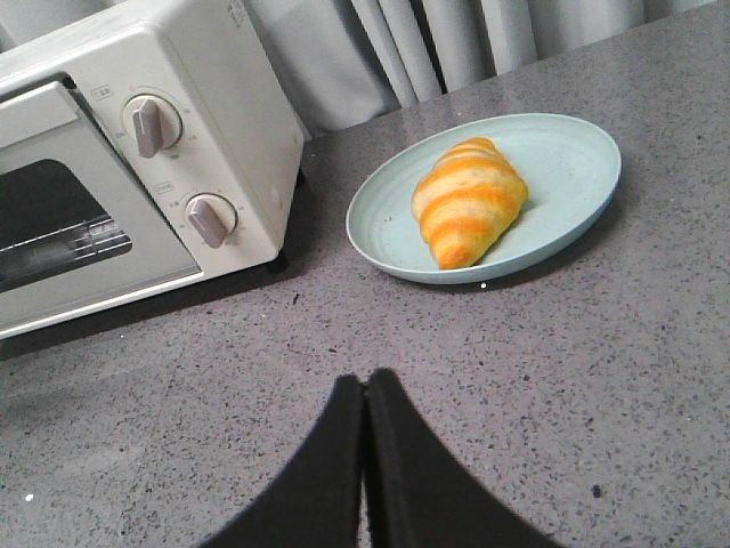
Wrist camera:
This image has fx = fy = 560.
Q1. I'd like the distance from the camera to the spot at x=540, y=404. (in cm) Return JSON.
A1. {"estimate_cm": 28.1}

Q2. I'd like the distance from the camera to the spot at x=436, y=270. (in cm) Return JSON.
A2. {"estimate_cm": 37.9}

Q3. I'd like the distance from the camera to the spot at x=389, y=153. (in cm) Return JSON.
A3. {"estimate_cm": 56.2}

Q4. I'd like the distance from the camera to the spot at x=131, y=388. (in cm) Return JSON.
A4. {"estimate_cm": 40.6}

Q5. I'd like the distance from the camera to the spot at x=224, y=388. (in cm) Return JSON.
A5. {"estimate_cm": 37.2}

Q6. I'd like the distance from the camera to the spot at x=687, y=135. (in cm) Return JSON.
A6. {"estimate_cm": 40.9}

